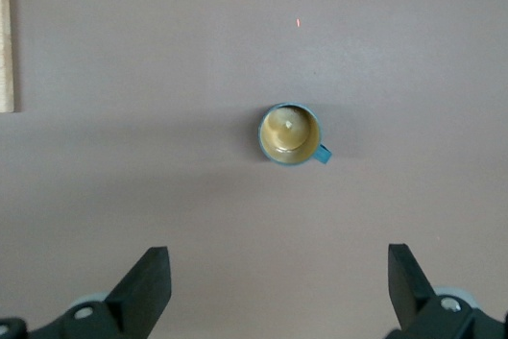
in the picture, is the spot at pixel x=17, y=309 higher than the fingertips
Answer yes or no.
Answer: no
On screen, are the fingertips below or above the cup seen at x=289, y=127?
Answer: below
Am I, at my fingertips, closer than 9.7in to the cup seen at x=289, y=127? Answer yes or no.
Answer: no
